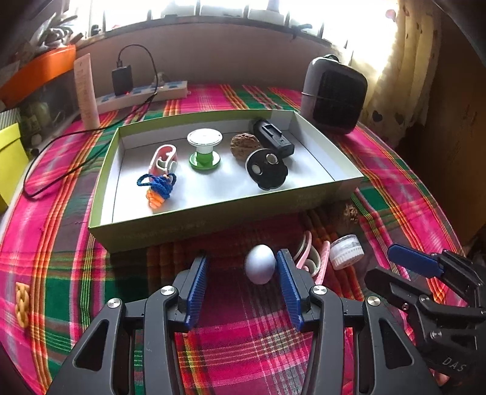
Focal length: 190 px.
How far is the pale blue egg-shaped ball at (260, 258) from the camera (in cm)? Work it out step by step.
Actual span: about 2.6 cm
Opposite edges: (260, 244), (260, 284)
Span in the image = 284 - 244 = 40 px
Depth = focal length * actual span / span in the image = 190 * 2.6 / 40 = 12.3 cm
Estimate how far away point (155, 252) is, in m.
0.125
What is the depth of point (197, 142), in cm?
16.3
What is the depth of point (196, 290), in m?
0.083
